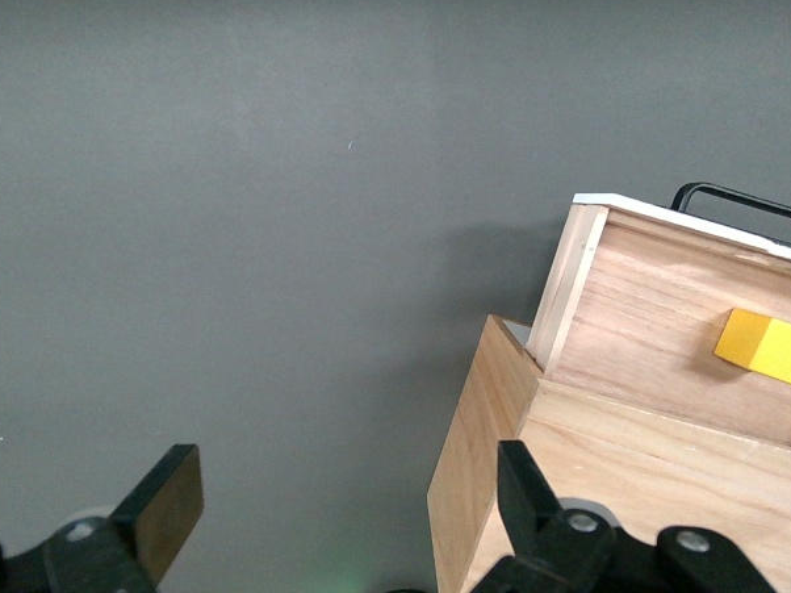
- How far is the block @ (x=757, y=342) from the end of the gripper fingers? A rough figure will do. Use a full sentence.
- Measured at the fingertips, my distance to the block @ (x=757, y=342) is 44 cm.
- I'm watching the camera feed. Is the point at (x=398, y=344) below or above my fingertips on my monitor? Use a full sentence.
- The point at (x=398, y=344) appears above the fingertips in the picture.
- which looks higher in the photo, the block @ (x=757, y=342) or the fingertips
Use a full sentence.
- The block @ (x=757, y=342) is higher in the photo.
